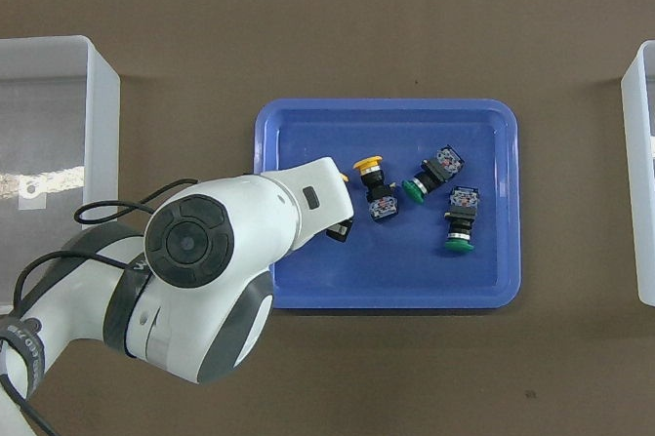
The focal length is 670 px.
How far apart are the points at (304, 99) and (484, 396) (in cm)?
45.1
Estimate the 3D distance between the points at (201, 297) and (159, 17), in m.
0.540
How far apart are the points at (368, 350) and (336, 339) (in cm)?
4.3
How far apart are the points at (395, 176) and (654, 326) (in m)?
0.387
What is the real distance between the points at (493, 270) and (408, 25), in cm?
35.4
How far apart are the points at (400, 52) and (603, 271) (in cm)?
39.8
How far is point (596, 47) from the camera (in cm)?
91.6
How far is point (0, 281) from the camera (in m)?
0.854
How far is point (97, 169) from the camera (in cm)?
79.7
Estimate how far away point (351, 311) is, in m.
0.859
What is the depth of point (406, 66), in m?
0.904
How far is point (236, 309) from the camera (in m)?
0.558
